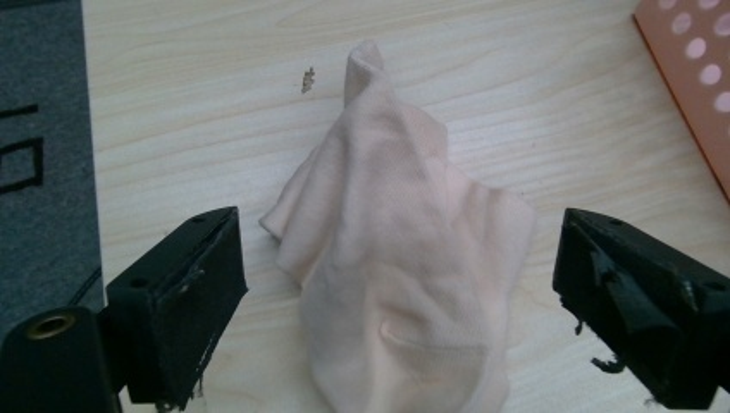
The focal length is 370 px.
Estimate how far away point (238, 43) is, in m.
0.200
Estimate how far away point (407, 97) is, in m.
0.193
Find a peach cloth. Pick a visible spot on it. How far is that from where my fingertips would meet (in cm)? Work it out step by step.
Where the fingertips would meet: at (398, 228), depth ≈ 11.2 cm
Peach cloth: at (405, 258), depth ≈ 14.1 cm
Ahead = object depth - fingertip depth = 14.1 - 11.2 = 2.9 cm
Right of the fingertips ≈ 0.5 cm
Down from the fingertips ≈ 1.3 cm
Straight-line distance = √(ahead² + right² + down²) = √(2.9² + 0.5² + 1.3²) = 3.2 cm
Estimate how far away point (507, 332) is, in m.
0.158
